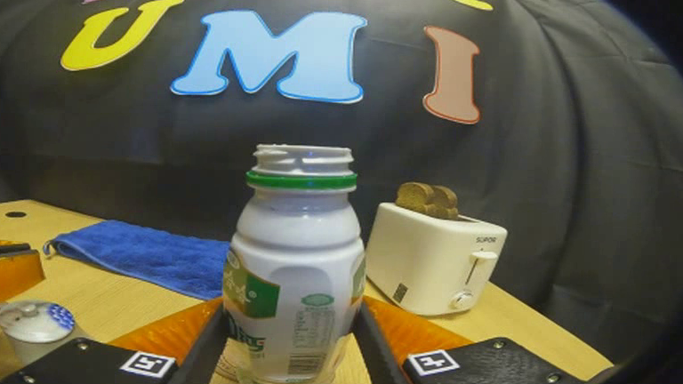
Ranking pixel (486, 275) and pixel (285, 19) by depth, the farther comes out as pixel (285, 19).
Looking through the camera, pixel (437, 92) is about 465mm away.
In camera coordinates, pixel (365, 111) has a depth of 452mm.
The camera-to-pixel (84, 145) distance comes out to 371mm.
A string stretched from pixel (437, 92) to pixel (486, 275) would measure 375mm.
